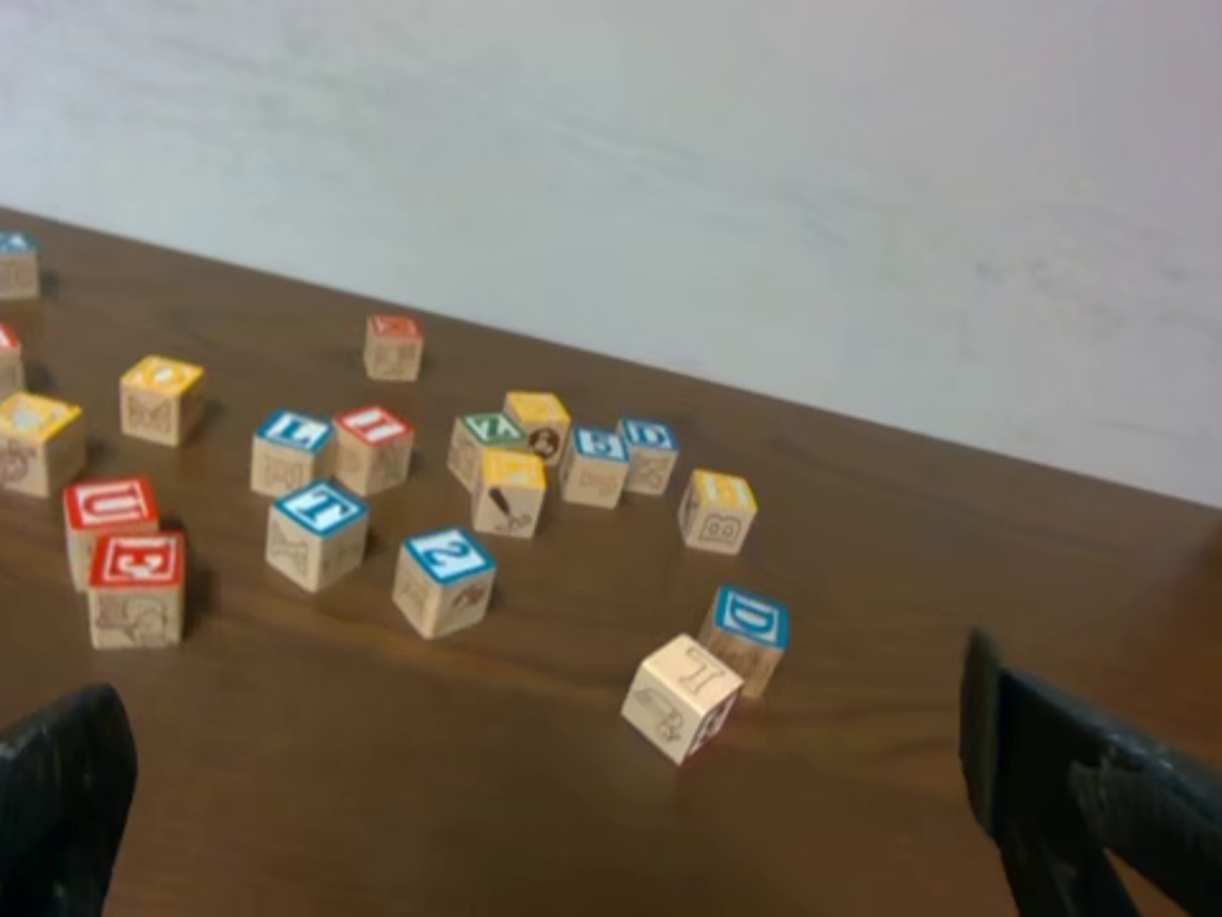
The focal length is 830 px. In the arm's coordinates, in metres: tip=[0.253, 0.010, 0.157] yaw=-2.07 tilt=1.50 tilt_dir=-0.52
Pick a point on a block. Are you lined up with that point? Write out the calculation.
Block: at (686, 686)
Where the gripper would land, going straight down: below the image
Gap right in the image ~ 0.082 m
Gap up in the image ~ 0.162 m
Image right, in the arm's axes = (cos(yaw), sin(yaw)) = (cos(-2.07), sin(-2.07)) = (-0.479, -0.878)
Image up, in the arm's axes = (-sin(yaw), cos(yaw)) = (0.878, -0.479)
Move = gap right * image right + gap up * image up = 0.082 * (-0.479, -0.878) + 0.162 * (0.878, -0.479) = (0.103, -0.150) m
Goal = tip + move = (0.253, 0.010) + (0.103, -0.150) = (0.356, -0.140) m
Length of the move = sqrt(0.103**2 + (-0.150)**2) = 0.182 m
Lined up (within 0.02 m)? 0.182 >= 0.02, so no
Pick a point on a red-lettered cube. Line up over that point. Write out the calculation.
Red-lettered cube: at (136, 571)
Where the gripper would land, going straight down: below the image
Gap right in the image ~ -0.121 m
Gap up in the image ~ 0.168 m
Image right, in the arm's axes = (cos(yaw), sin(yaw)) = (cos(-2.07), sin(-2.07)) = (-0.479, -0.878)
Image up, in the arm's axes = (-sin(yaw), cos(yaw)) = (0.878, -0.479)
Move = gap right * image right + gap up * image up = -0.121 * (-0.479, -0.878) + 0.168 * (0.878, -0.479) = (0.205, 0.026) m
Goal = tip + move = (0.253, 0.010) + (0.205, 0.026) = (0.458, 0.036) m
Length of the move = sqrt(0.205**2 + 0.026**2) = 0.207 m
Already lined up (within 0.02 m)? 0.207 >= 0.02, so no
